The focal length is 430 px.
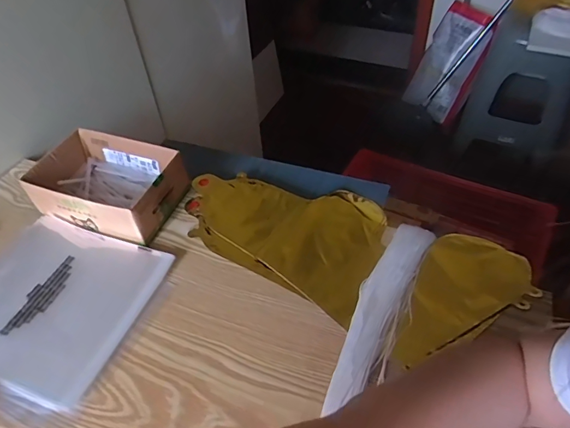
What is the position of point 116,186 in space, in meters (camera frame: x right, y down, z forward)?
(-0.249, -0.040, 0.637)

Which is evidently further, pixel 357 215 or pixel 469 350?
pixel 357 215

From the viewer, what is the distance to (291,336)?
0.48 m

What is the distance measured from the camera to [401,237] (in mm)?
554

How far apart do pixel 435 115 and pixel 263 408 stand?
2.08m

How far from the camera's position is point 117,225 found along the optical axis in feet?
1.85

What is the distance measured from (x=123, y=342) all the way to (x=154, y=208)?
0.578ft

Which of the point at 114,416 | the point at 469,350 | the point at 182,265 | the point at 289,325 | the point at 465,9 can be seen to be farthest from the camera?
the point at 465,9

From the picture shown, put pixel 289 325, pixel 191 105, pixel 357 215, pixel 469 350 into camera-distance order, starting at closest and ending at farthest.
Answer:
pixel 469 350
pixel 289 325
pixel 357 215
pixel 191 105

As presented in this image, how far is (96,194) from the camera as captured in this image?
62.7 cm

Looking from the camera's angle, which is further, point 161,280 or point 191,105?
point 191,105

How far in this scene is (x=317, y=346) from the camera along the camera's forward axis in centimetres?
47.4

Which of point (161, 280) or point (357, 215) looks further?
point (357, 215)

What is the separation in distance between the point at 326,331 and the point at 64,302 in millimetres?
315

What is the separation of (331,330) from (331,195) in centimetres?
22.7

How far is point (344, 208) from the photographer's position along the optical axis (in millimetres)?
623

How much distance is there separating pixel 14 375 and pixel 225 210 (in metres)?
0.32

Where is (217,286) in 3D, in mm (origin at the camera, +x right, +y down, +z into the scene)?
(-84, 90, 533)

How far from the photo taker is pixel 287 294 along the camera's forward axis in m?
0.52

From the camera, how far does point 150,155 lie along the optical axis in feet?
2.04

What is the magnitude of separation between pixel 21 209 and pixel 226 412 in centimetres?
45.2

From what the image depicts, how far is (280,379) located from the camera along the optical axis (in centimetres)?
45.0

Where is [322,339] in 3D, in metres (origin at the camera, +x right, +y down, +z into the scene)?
(0.042, 0.140, 0.479)
